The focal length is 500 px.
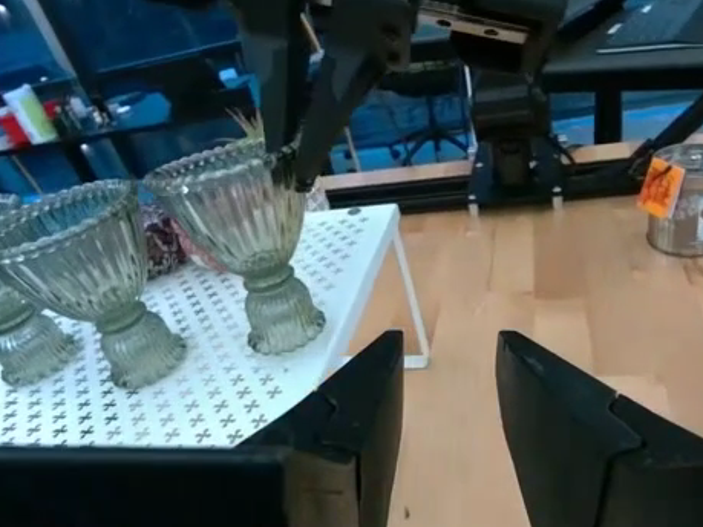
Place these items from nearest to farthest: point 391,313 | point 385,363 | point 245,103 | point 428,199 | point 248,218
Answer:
point 385,363 < point 248,218 < point 391,313 < point 428,199 < point 245,103

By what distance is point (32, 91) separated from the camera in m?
2.425

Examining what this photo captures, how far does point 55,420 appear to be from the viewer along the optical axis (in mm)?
246

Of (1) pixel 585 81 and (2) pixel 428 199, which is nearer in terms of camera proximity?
(2) pixel 428 199

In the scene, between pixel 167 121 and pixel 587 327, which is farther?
pixel 167 121

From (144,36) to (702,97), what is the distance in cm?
340.7

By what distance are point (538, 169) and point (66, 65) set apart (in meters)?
3.680

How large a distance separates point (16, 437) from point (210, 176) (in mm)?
154

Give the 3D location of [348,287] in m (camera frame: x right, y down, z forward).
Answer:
(-0.001, 0.013, 0.277)

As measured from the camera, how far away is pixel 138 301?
9.67 inches

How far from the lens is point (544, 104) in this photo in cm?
58.4

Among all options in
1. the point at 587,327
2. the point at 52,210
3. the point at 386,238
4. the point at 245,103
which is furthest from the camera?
the point at 245,103

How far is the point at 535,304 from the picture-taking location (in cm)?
47.6

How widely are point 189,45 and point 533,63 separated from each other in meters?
3.428

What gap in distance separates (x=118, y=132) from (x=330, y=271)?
2.467m

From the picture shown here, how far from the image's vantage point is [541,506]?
0.077m

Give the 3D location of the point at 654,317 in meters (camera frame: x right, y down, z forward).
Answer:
(0.270, 0.049, 0.415)

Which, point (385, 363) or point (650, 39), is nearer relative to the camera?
point (385, 363)

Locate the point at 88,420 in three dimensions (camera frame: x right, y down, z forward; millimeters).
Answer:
(-120, 72, 240)

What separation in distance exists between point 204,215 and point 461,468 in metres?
0.255

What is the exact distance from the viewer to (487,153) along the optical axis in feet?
2.352

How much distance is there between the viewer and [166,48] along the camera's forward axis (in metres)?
3.238

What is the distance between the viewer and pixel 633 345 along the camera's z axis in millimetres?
395
